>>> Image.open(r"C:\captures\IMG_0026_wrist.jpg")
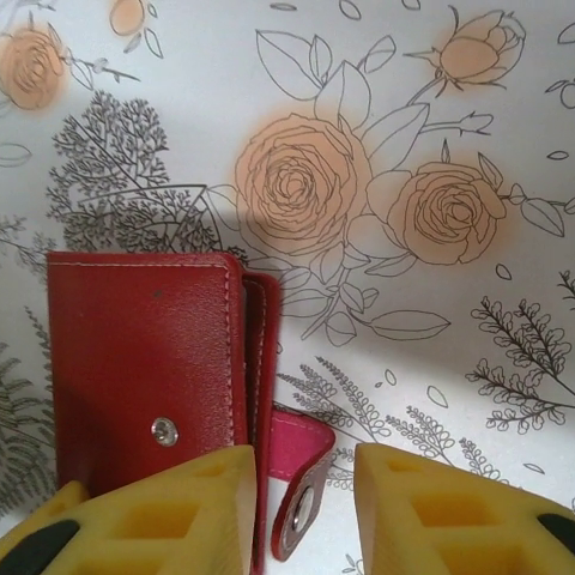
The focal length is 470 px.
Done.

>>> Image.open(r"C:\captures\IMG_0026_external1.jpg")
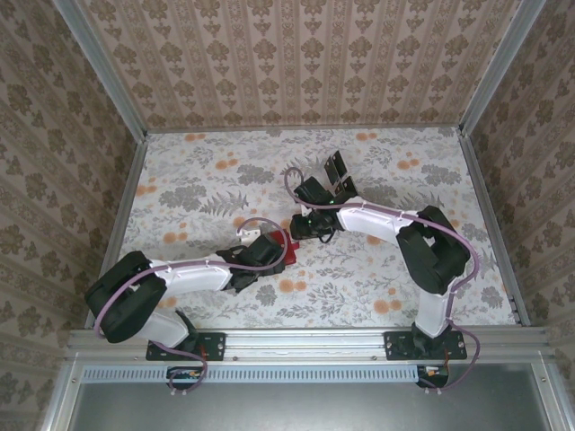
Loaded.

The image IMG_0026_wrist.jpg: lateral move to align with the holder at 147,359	0.044 metres to the left
